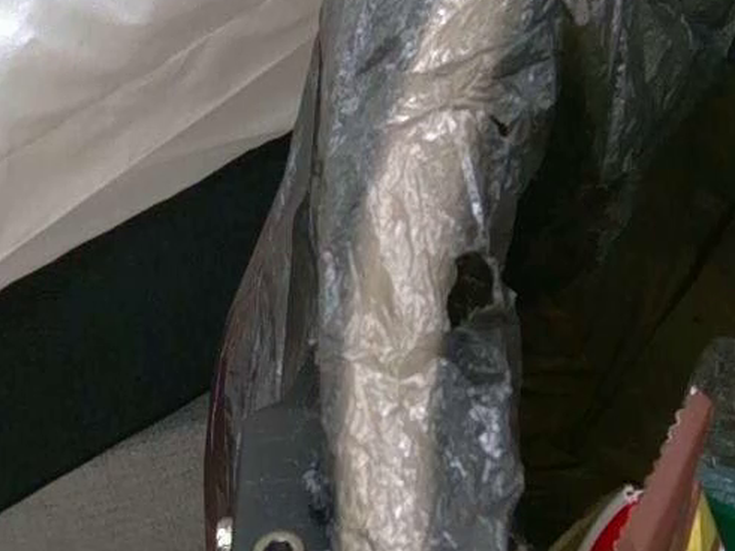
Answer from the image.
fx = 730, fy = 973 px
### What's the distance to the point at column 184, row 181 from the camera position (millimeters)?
367

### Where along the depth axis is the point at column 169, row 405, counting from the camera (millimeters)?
463

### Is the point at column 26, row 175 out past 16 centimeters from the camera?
yes

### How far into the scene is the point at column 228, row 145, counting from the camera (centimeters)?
35.8

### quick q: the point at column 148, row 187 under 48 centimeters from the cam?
yes

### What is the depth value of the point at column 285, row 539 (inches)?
3.9

